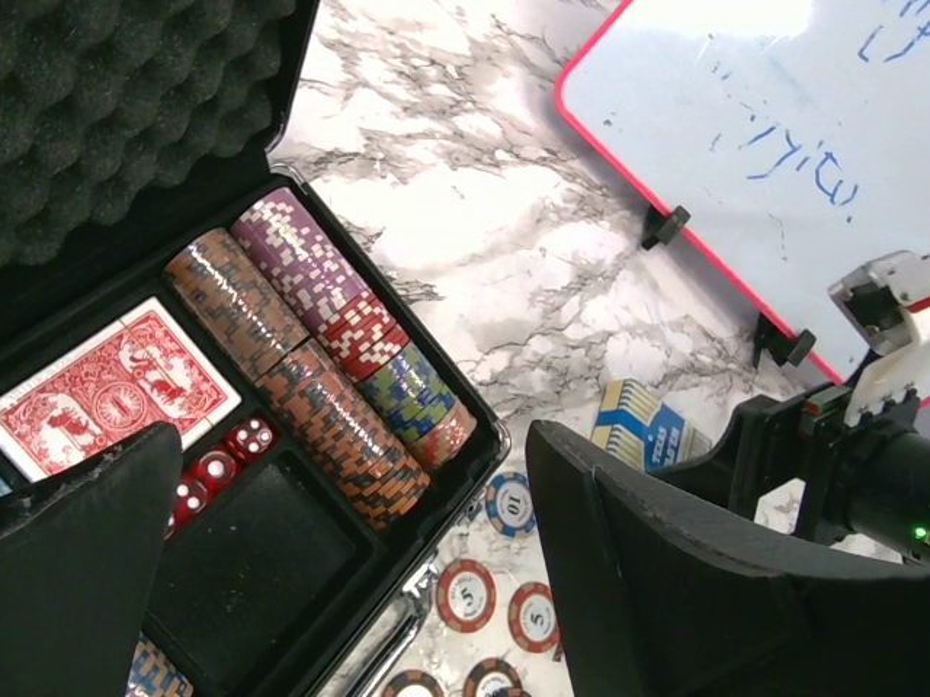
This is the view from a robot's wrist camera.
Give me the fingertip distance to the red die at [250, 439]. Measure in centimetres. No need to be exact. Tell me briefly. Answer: The gap from the gripper tips to the red die at [250, 439] is around 16 centimetres.
